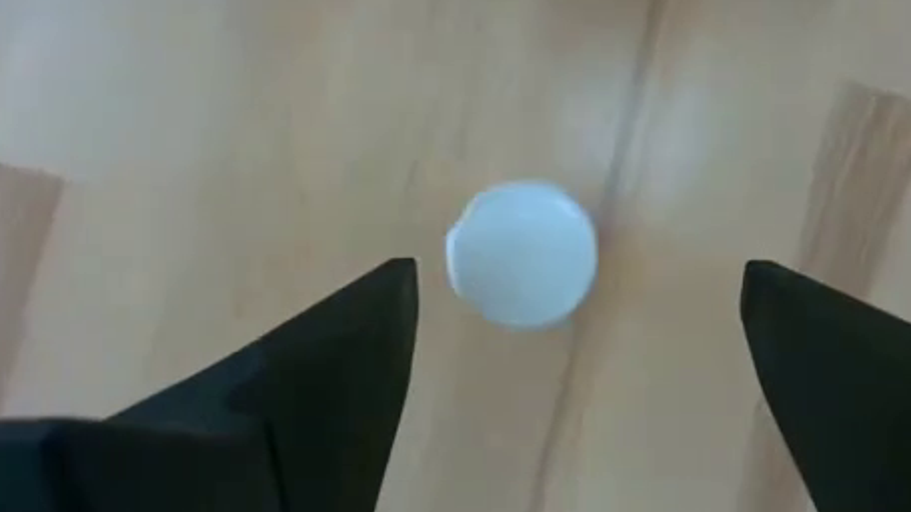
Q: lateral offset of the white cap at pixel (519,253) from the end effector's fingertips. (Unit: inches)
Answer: Left by 0.4 inches
